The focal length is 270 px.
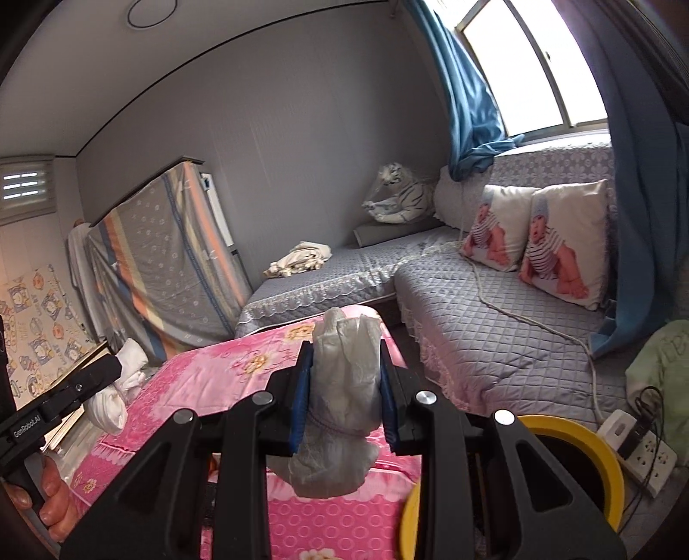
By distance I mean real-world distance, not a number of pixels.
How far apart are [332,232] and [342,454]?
2.332 m

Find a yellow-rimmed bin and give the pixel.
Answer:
[573, 431]

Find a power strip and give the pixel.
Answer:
(637,448)

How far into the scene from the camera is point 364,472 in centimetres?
8.4

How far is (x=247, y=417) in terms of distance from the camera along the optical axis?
0.068m

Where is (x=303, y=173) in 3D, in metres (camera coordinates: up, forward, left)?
(0.949, 2.217, 0.362)

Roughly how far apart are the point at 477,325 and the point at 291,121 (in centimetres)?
227.2

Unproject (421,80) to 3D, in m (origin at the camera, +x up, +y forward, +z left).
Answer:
(1.936, 1.954, -0.752)

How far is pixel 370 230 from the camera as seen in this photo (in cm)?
211.2

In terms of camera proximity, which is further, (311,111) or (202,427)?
(311,111)

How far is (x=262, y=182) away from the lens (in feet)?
7.303

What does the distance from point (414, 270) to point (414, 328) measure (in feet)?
0.996

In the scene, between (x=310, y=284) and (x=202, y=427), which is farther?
(x=310, y=284)

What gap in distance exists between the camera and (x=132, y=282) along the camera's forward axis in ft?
6.254

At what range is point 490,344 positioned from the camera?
57.7 cm

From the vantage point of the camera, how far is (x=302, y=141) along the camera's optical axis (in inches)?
83.97

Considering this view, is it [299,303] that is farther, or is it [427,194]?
[427,194]

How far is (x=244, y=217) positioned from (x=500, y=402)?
2406 mm

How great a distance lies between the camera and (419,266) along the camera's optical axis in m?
1.252
